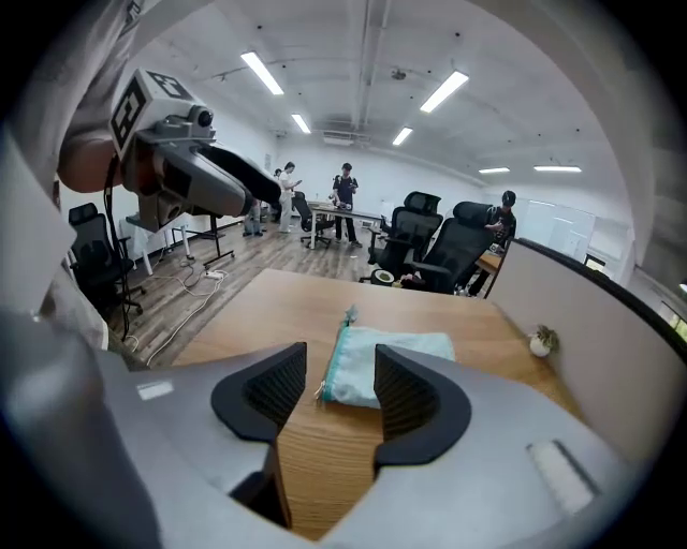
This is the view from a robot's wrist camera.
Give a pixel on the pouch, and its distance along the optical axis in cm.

355,366, 21.4 centimetres

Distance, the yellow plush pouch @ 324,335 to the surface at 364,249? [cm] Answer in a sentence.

I can't find the yellow plush pouch in this picture.

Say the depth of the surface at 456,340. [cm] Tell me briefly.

Depth: 30.6 centimetres.

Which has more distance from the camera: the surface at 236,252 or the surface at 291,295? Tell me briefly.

The surface at 236,252.

